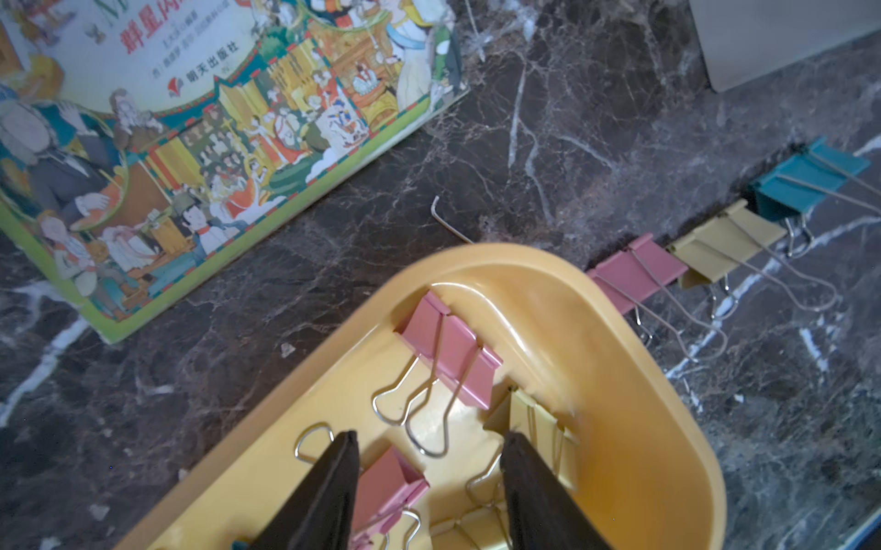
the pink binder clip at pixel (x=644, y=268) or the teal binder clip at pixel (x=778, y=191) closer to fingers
The pink binder clip
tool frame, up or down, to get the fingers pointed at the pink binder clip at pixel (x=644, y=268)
Up
